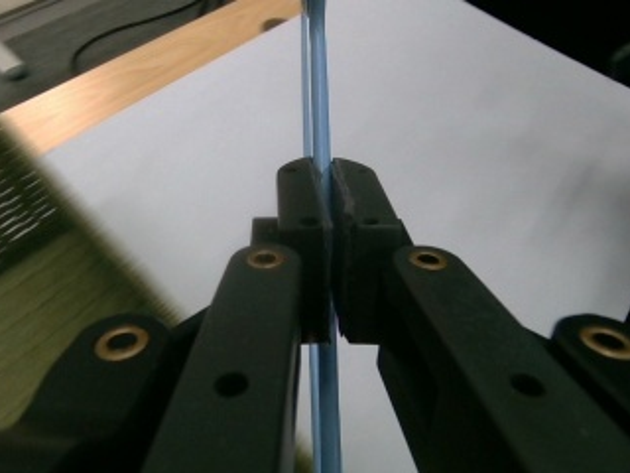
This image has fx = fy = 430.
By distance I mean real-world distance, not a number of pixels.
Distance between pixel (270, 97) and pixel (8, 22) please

Around 1634 millimeters, point to point.

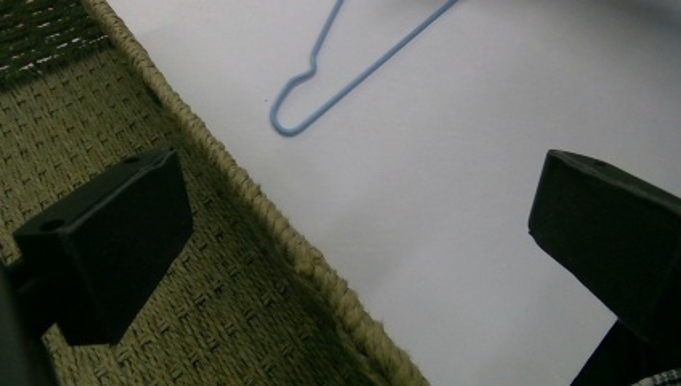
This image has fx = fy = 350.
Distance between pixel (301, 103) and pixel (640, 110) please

Around 270 millimeters, point to point.

